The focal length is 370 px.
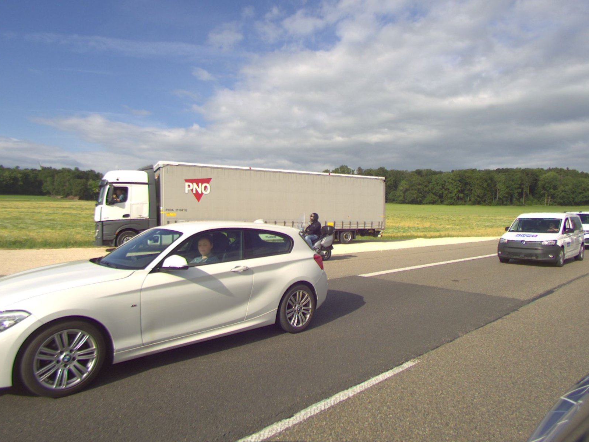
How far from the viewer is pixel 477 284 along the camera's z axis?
8.45 metres

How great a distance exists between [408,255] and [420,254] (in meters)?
0.61

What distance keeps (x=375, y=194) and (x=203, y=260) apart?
19.7 meters

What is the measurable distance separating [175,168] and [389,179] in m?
12.9

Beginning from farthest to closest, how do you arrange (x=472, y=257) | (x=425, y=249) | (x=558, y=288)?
1. (x=425, y=249)
2. (x=472, y=257)
3. (x=558, y=288)

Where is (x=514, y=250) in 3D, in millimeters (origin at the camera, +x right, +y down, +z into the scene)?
(7356, 955, 12638)

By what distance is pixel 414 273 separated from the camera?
1006 centimetres

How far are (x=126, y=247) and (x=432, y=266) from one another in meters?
9.49

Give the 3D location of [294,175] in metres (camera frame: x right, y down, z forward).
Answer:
(-0.02, -2.43, 20.22)

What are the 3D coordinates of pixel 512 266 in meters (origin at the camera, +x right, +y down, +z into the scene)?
(6.71, 1.36, 11.61)

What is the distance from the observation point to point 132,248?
4724mm

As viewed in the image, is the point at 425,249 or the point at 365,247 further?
the point at 365,247

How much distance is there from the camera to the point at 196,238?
12.9 ft

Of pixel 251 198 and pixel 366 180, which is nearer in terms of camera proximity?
pixel 251 198

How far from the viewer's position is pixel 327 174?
21205mm

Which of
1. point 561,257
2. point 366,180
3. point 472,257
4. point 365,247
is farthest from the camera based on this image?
point 366,180

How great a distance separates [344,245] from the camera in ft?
66.9

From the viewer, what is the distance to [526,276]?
988cm

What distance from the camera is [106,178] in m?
16.0

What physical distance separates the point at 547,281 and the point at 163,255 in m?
9.03

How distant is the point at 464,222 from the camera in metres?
78.3

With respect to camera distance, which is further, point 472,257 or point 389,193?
point 389,193

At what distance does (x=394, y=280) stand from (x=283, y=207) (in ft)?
37.6
